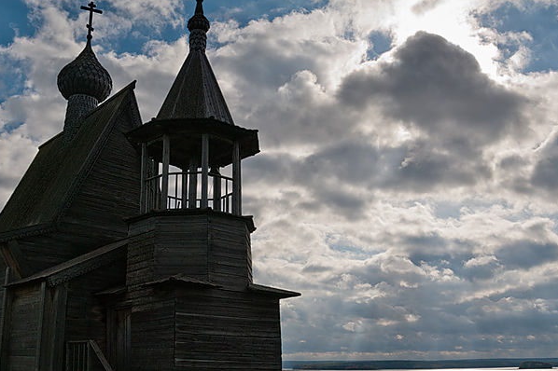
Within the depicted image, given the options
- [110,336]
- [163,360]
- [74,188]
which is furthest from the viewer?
[74,188]

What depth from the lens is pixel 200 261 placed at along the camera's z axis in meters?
16.9

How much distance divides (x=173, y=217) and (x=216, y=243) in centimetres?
152

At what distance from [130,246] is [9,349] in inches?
234

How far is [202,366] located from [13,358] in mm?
7528

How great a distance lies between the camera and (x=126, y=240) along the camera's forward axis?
1987 cm

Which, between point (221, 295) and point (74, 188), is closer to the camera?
point (221, 295)

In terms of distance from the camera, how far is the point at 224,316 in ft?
55.1

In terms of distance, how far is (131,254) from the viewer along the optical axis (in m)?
18.1

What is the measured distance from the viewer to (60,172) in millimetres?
24944

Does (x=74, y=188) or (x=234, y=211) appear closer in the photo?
(x=234, y=211)

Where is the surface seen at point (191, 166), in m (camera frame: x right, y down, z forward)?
(-2.94, -0.64, 19.48)

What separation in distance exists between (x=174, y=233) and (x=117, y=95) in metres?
11.4

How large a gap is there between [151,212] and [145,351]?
4.10 meters

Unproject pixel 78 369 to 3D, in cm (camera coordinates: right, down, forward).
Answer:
(-596, 549, 1694)

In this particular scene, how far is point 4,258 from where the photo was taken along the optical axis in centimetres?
2043

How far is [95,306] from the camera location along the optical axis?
1885 centimetres

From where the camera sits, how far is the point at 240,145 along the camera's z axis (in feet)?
63.8

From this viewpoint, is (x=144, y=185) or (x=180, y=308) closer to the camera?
(x=180, y=308)

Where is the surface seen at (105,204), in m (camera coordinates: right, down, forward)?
(-6.96, 0.77, 23.10)

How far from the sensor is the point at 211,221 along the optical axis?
17.4 m

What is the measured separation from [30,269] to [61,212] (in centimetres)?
251

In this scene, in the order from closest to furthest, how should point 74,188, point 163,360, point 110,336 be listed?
point 163,360 < point 110,336 < point 74,188
